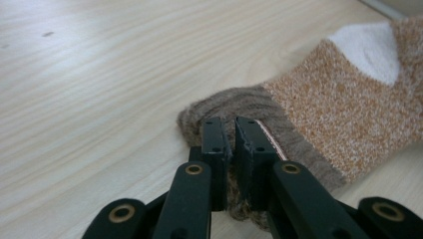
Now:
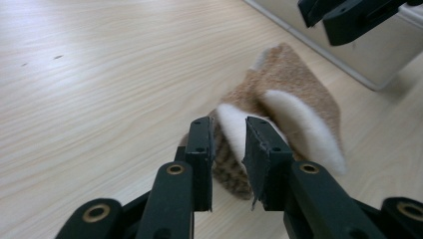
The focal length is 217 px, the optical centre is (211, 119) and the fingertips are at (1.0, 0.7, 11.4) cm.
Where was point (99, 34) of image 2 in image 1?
[98, 1]
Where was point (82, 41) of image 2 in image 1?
[78, 11]
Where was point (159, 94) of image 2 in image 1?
[181, 77]
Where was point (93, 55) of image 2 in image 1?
[93, 29]
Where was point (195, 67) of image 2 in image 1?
[223, 38]
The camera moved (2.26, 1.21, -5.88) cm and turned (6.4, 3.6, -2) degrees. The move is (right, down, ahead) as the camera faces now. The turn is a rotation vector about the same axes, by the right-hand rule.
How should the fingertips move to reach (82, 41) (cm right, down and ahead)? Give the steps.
Match in image 1: (78, 11)
Lens distortion: small
Corrected for the turn = (78, 11) rotated by (-6.4, -3.6, 2) degrees = (69, 31)
Parallax in x = 69 - 82 = -13 px
Pixels from centre = 69 - 211 = -142 px
Depth = (focal length × move right - pixels from centre × move ahead) / parallax = (217 × 2.26 - (-142) × (-5.88)) / (-13) = (490.42 - 834.96) / (-13) = -344.54 / (-13) = 26.5 cm
Right of the camera ≈ -16.0 cm
Down from the camera ≈ -9.7 cm
Offset = (right, down, depth) - fingertips = (-16.0, -9.7, 26.5) - (1.0, 0.7, 11.4) = (-17.0, -10.4, 15.1) cm
Is that point where the fingertips would close? no
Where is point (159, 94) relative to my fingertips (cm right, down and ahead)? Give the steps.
Match in image 1: (181, 77)
Lens distortion: small
Corrected for the turn = (181, 77) rotated by (-6.4, -3.6, 2) degrees = (169, 100)
Parallax in x = 169 - 159 = 10 px
Pixels from centre = 169 - 211 = -42 px
Depth = (focal length × move right - pixels from centre × move ahead) / parallax = (217 × 2.26 - (-42) × (-5.88)) / 10 = (490.42 - 246.96) / 10 = 243.46 / 10 = 24.3 cm
Right of the camera = (x - centre x) × depth / focal length = (159 - 211) × 24.3 / 217 = -5.8 cm
Down from the camera = (y - centre y) × depth / focal length = (94 - 119) × 24.3 / 217 = -2.8 cm
Offset = (right, down, depth) - fingertips = (-5.8, -2.8, 24.3) - (1.0, 0.7, 11.4) = (-6.8, -3.5, 12.9) cm
Is that point where the fingertips would close? no
